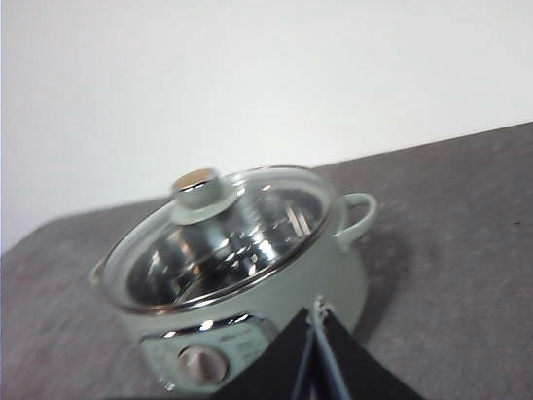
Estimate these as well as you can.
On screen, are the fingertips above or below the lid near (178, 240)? The fingertips appear below the lid near (178, 240) in the picture.
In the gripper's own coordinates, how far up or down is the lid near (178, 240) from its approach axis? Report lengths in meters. It's 0.119 meters down.
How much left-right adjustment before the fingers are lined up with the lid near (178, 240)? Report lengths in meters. That's 0.161 meters left.
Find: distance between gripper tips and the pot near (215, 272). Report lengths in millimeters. It measures 426 millimeters.
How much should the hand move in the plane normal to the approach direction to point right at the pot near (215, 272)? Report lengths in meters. Move 0.125 meters left and 0.166 meters down.
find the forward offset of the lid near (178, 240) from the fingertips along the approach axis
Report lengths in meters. I'd say 0.362 meters.
